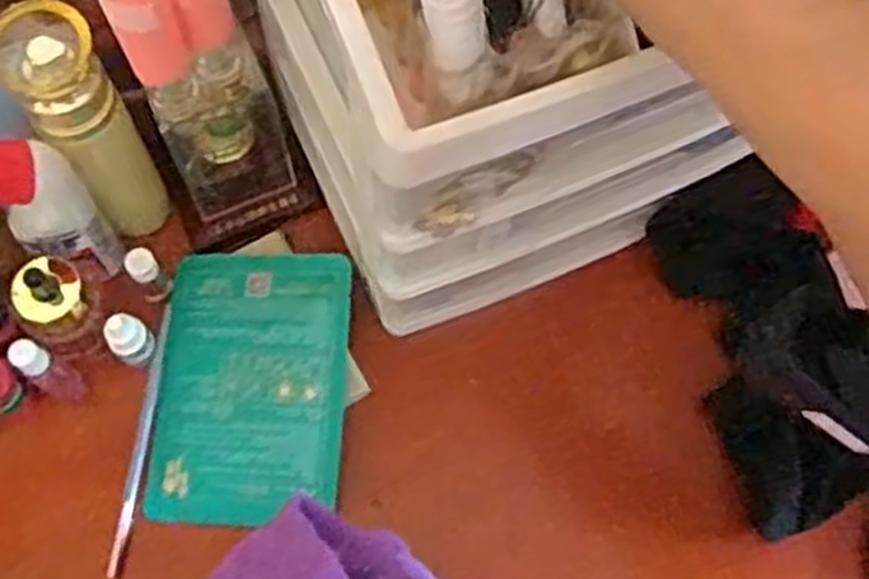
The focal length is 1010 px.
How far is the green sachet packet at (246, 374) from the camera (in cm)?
54.4
